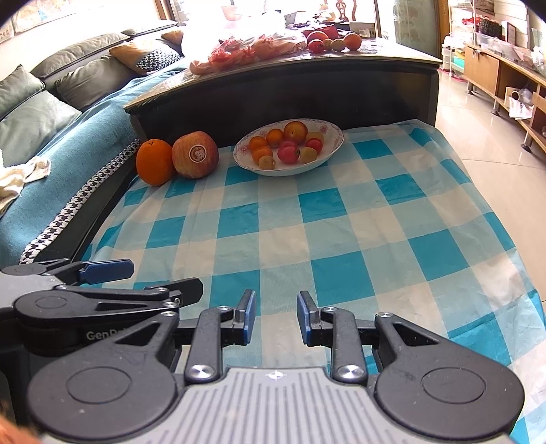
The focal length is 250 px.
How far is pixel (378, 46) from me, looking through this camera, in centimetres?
40.5

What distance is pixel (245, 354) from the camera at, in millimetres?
213

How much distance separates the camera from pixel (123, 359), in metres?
0.054

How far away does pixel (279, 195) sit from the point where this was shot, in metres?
0.353

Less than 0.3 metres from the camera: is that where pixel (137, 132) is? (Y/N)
N

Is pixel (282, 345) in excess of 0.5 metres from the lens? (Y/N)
N

